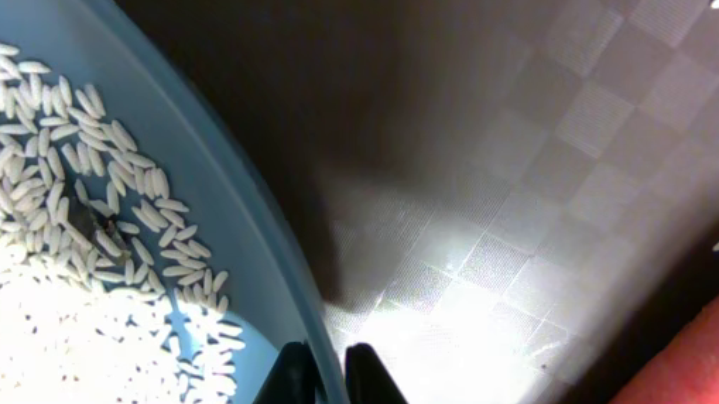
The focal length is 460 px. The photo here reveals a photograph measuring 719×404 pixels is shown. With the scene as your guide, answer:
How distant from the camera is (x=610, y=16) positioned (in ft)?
0.292

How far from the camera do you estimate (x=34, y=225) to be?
0.309ft

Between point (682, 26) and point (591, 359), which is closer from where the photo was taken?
point (682, 26)

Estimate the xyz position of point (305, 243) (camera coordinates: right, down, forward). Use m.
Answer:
(-0.012, 0.009, 0.102)

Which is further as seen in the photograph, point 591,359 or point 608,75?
point 591,359

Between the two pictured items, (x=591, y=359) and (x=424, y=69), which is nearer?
(x=424, y=69)

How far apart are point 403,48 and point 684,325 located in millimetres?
92

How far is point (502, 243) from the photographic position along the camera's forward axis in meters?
0.103

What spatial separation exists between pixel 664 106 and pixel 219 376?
114 millimetres

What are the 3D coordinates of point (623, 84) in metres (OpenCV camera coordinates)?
(0.052, -0.023, 0.093)

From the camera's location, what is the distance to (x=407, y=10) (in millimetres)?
88

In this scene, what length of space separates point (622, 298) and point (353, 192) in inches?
2.64

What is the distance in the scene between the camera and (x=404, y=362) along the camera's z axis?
112 millimetres

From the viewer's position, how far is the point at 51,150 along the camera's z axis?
9.1 centimetres

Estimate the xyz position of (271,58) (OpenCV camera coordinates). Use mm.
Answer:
(-17, -28, 89)

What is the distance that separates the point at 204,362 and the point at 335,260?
0.041 m

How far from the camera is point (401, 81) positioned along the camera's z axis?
9.2 cm

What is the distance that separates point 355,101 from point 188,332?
2.59 inches

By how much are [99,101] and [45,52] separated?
0.044 ft

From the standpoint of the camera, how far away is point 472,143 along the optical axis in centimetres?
9.6

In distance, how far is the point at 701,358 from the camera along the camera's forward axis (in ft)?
0.319
